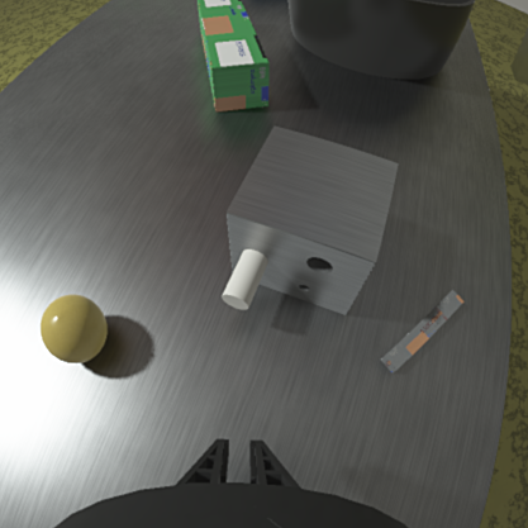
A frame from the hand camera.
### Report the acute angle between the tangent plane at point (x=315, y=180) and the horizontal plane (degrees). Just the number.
0

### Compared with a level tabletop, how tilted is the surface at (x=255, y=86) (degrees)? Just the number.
90

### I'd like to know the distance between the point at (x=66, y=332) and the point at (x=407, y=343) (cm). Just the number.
18.9

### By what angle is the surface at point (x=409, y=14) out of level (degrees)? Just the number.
88

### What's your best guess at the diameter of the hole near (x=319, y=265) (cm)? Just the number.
1.4

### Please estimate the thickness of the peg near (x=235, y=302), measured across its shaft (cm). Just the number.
1.5

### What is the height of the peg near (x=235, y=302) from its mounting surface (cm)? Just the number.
2.9

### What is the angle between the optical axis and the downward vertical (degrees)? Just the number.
30

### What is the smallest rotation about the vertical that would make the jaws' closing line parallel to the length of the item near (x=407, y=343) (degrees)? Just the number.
38

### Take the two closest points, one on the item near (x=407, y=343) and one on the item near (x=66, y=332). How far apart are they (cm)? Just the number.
15.8

